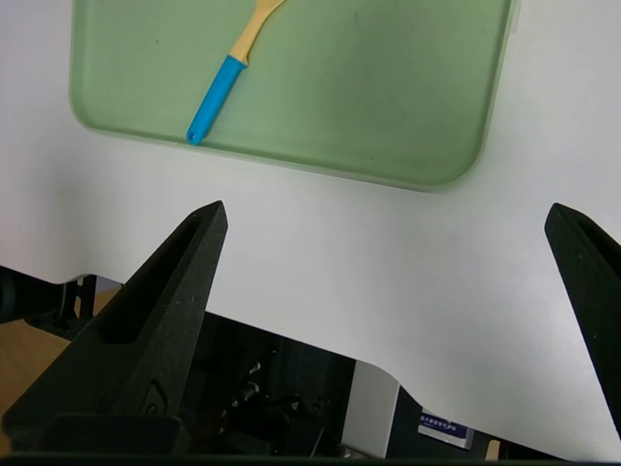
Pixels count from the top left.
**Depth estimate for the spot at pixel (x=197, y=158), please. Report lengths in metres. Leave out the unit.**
0.377

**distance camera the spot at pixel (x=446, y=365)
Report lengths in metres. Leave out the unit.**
0.304

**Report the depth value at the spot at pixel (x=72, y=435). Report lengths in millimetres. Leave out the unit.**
63

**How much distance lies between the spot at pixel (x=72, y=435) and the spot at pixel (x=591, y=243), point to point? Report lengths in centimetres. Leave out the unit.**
11.3

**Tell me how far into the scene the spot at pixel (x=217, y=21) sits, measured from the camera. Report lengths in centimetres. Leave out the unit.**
35.9

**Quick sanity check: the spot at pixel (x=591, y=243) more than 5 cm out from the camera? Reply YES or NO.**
YES

